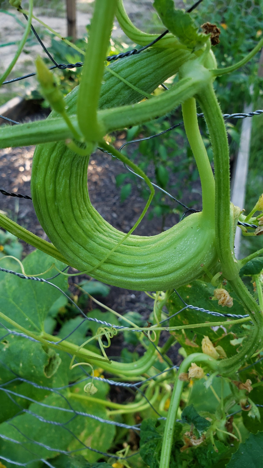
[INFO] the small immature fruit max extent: 5 cm.
